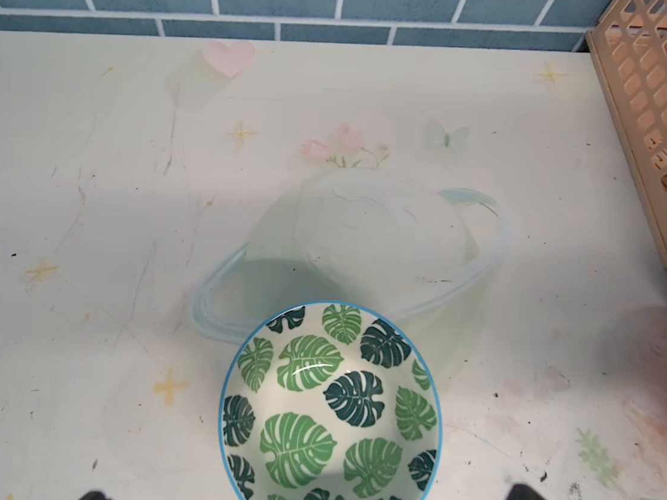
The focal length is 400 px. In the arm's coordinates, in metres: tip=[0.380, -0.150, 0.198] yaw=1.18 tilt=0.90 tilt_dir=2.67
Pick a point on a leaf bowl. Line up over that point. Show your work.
Leaf bowl: pixel (329, 429)
Where the gripper would land: (284, 468)
Offset right in the picture ≈ 0.029 m
Offset up in the picture ≈ 0.022 m
Picture right, in the arm's axes = (cos(yaw), sin(yaw)) = (cos(1.18), sin(1.18)) = (0.381, 0.925)
Picture up, in the arm's axes = (-sin(yaw), cos(yaw)) = (-0.925, 0.381)
Move = offset right × picture right + offset up × picture up = 0.029 × (0.381, 0.925) + 0.022 × (-0.925, 0.381) = (-0.009, 0.035) m
Target = tip + move = (0.380, -0.150) + (-0.009, 0.035) = (0.371, -0.115) m
Length of the move = √((-0.009)² + 0.035²) = 0.036 m
Lined up before moving (within 0.02 m)? 0.036 ≥ 0.02, so no
